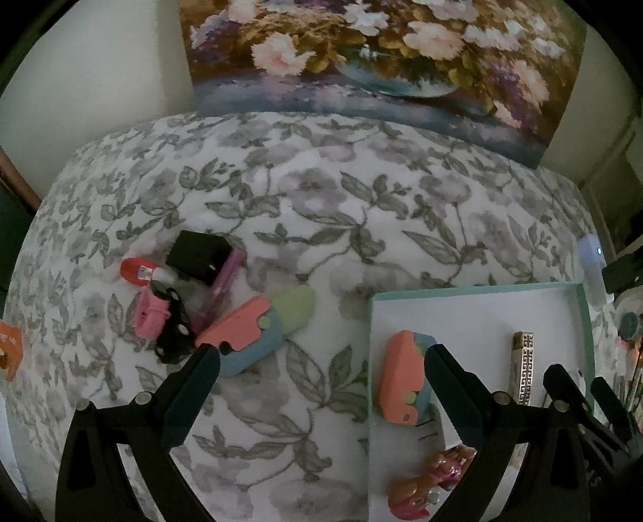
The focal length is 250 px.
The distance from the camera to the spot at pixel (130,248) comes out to 22.5 cm.
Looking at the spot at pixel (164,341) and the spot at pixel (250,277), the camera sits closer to the spot at pixel (164,341).
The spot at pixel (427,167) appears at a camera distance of 26.0 cm.
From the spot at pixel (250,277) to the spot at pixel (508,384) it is 26.4 cm.
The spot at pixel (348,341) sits 19.1 cm from the camera.
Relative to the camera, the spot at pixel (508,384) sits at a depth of 16.6 cm.
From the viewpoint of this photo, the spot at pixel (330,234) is 22.4 cm away.
